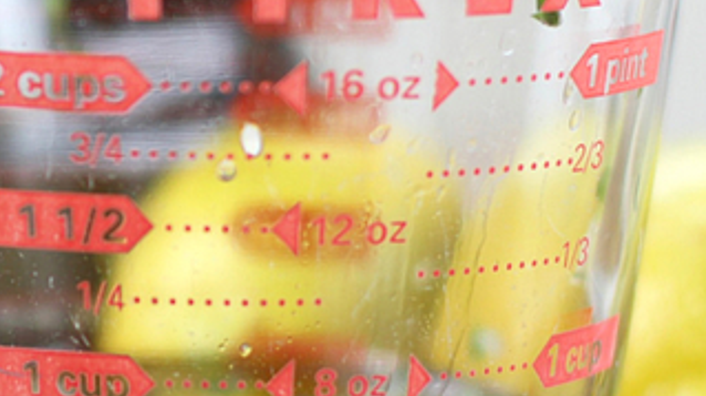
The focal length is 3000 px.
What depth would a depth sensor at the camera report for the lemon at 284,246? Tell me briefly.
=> Maybe 15.9 inches.
